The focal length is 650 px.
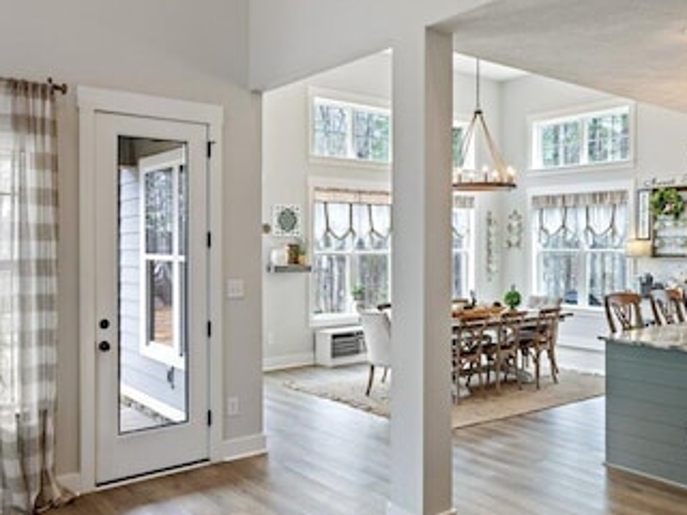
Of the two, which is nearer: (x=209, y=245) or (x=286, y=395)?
(x=209, y=245)

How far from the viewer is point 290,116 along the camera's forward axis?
8.24 m

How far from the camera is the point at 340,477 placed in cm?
424

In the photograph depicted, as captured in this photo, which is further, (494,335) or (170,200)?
(494,335)

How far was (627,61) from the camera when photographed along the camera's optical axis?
13.3 ft

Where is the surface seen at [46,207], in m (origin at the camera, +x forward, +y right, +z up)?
(3.61, -1.67, 0.28)

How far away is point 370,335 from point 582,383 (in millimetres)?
2565

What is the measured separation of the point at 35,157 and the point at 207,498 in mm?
2207

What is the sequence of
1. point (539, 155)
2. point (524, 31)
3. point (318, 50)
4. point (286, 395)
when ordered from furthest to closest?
point (539, 155)
point (286, 395)
point (318, 50)
point (524, 31)

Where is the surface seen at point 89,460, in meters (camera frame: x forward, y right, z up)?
(3.91, -1.56, -1.24)

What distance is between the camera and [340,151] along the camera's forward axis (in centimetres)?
889

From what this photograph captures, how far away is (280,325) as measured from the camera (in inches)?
321

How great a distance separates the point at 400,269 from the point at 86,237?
6.34ft

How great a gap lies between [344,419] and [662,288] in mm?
4819

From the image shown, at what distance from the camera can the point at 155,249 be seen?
432cm

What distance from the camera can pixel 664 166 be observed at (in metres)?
8.69

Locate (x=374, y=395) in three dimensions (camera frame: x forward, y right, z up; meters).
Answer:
(6.58, 0.31, -1.40)

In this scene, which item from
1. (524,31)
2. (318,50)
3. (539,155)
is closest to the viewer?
(524,31)

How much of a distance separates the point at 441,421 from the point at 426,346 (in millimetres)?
420

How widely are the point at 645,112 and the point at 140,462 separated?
7783mm

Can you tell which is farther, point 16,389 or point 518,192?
point 518,192

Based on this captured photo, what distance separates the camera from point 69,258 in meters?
3.86

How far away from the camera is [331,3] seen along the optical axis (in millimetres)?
3896
